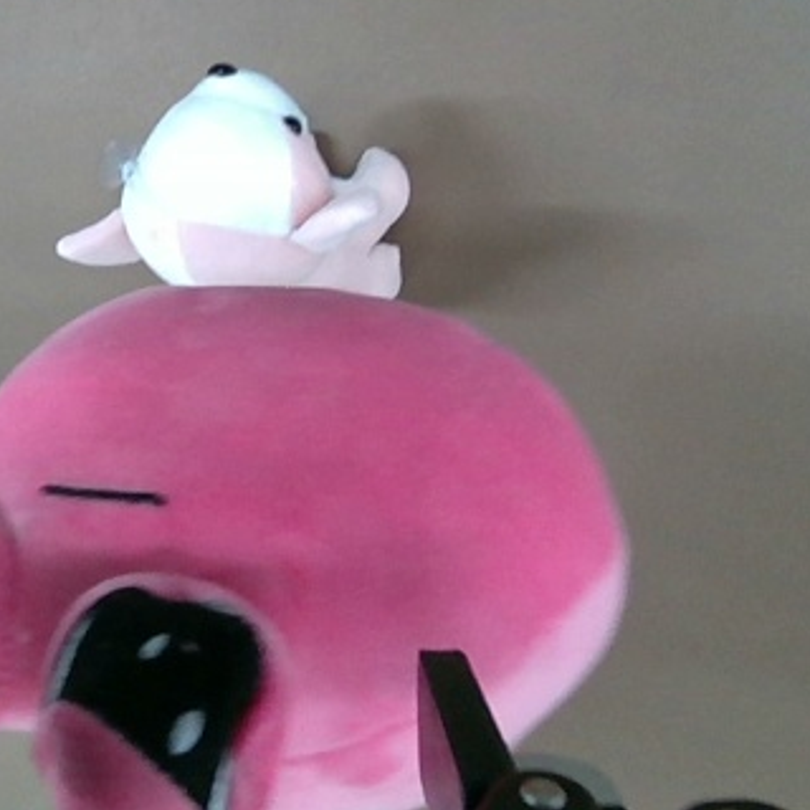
Input: Which vertical way does the arm shift, in its camera's picture, to aim straight at the toy located at [310, 479]?
Output: up
Input: How far do the fingertips need to slide left or right to match up with the toy located at [310, 479]? Give it in cm. Use signs: + is right.
Output: 1.8
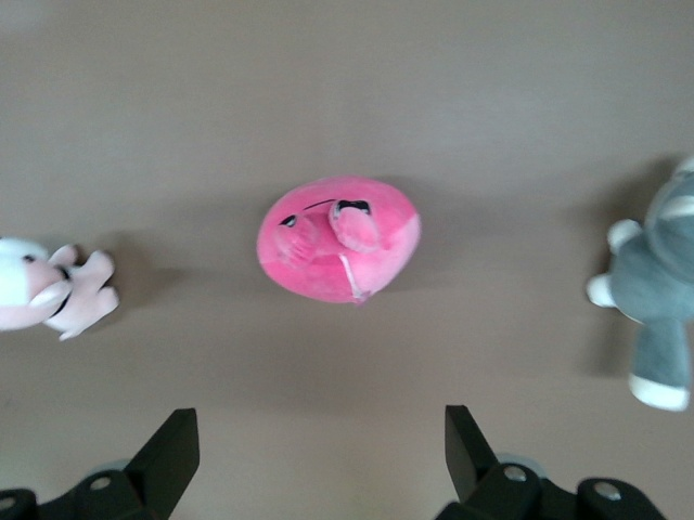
Input: Which vertical way does the arm shift, in its camera's picture, to aim straight at the pink toy located at [338, 239]?
Output: up
Input: How far do the fingertips need to slide left or right to match up with the dog located at [655, 298]? Give it in cm. Count right as positive.
Output: 34.6
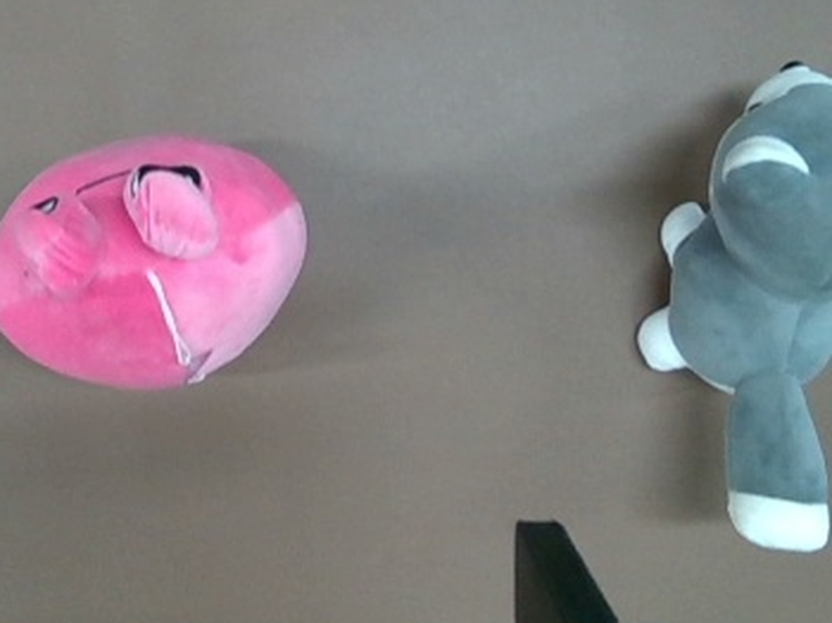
Input: How far do the fingertips need to slide left or right to match up with the cat located at [814, 277]? Give it in cm. Positive means right.
Output: 28.6
